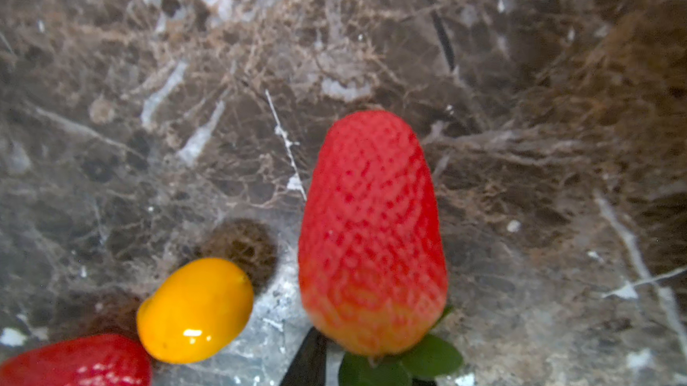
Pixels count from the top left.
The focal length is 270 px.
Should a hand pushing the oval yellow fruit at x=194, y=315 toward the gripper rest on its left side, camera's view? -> yes
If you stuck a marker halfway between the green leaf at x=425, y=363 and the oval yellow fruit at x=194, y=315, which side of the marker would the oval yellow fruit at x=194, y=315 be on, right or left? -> left
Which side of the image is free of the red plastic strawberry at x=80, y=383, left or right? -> right
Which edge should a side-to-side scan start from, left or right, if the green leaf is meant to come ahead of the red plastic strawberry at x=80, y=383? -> right
